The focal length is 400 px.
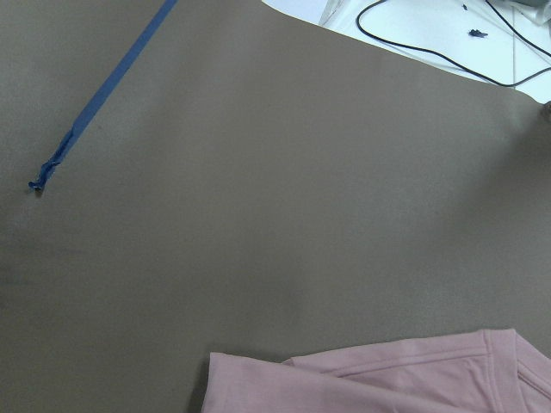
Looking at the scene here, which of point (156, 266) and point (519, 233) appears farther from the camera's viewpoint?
point (519, 233)

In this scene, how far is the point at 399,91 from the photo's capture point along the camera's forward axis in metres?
0.36

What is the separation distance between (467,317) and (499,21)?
21.99 inches

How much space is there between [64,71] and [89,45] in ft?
0.11

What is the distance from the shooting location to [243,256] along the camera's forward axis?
0.871 ft

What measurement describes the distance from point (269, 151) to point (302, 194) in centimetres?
4.4

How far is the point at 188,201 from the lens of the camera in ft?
0.91

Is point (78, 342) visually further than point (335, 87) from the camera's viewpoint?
No

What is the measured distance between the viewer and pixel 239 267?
0.26 metres

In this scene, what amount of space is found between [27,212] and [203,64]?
0.18 m

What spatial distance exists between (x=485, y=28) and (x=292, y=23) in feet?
1.29

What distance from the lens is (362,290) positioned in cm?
26.8

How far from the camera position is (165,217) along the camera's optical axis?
27.0cm

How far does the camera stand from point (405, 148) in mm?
333

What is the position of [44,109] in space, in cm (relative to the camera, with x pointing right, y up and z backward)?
(-17.0, 7.3, -29.4)

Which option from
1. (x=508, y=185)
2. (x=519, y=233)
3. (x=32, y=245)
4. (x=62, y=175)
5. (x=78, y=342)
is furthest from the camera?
(x=508, y=185)

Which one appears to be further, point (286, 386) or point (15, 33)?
point (15, 33)

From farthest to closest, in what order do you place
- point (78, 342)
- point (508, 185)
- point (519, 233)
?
point (508, 185) > point (519, 233) > point (78, 342)

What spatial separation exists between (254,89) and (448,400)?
266 mm

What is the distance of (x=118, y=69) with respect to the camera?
0.32 m

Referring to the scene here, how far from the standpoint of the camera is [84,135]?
0.29 metres

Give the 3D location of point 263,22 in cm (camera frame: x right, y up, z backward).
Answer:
(-1.2, 17.5, -37.7)

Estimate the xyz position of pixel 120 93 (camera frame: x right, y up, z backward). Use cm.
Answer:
(-12.1, 9.0, -31.3)
